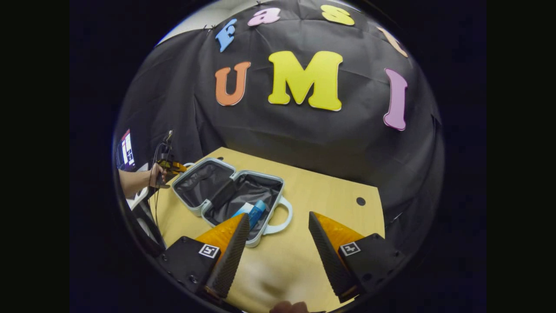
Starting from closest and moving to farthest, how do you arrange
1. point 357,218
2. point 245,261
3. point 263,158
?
point 245,261 < point 357,218 < point 263,158

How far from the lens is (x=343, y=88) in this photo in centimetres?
48.2

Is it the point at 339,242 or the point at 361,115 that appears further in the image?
the point at 361,115

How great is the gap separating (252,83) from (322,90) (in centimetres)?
36.8

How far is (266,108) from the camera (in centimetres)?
69.2

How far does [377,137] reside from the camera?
0.53 meters

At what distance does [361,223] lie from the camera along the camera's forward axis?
0.45m

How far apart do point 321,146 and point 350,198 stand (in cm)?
32.6

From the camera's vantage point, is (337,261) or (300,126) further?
(300,126)

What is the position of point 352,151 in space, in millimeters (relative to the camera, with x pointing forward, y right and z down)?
(633, 388, -106)

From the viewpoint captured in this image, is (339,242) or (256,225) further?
(256,225)

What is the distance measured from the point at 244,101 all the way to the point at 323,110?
0.43 m

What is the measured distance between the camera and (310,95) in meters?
0.56

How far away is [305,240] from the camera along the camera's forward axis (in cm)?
41.7

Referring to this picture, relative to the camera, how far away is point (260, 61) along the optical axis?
0.53 meters

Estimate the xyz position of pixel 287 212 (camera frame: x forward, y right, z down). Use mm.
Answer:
(531, 51, 189)

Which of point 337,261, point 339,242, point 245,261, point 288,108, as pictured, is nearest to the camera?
point 337,261

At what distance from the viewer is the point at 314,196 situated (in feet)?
1.97

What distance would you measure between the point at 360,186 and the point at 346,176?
11.3 cm

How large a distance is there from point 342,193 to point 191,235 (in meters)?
0.67

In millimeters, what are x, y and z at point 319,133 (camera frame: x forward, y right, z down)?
(655, 224, -203)

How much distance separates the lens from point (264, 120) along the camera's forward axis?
0.73m

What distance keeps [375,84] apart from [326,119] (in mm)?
326
